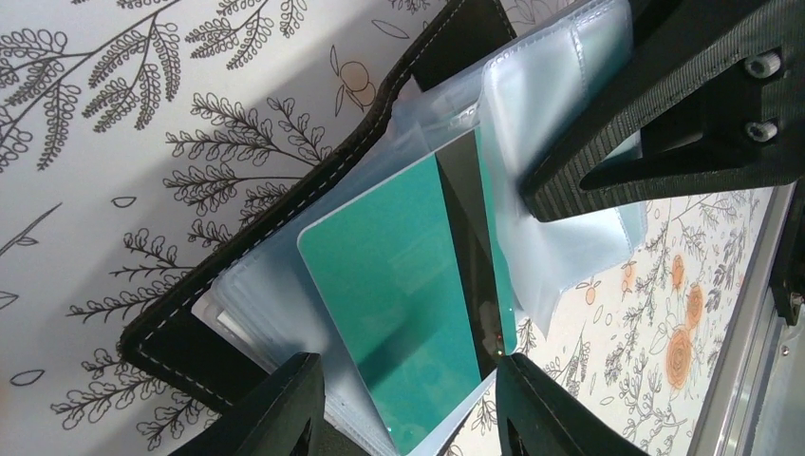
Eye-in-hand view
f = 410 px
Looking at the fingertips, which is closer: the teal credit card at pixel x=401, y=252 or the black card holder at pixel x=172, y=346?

teal credit card

